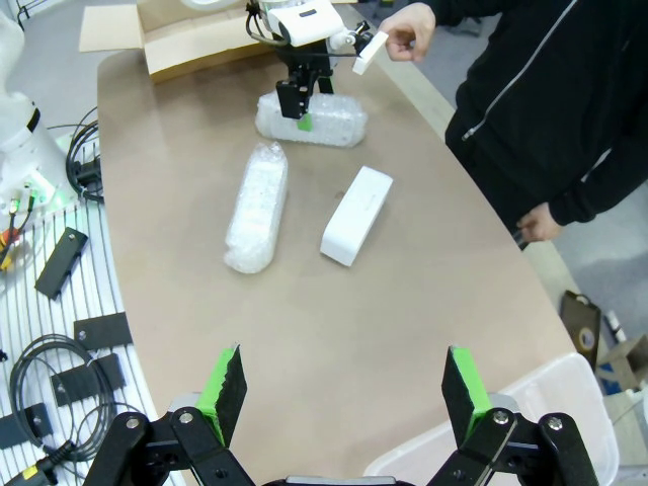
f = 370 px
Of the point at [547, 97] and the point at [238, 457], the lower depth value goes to the point at [238, 457].
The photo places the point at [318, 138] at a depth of 59.0 cm.
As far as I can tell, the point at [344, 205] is 47.4 cm from the camera.
